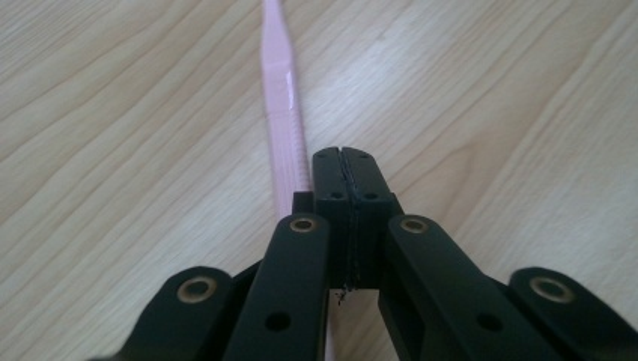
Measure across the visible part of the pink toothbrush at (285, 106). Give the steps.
Physical span ≈ 1.2 cm
Endpoints: (267, 109), (298, 105)
Span in pixels = √((298 − 267)² + (109 − 105)²) = 31 px
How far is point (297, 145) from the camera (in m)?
0.117
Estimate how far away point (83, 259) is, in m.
0.109
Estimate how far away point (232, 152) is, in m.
0.118
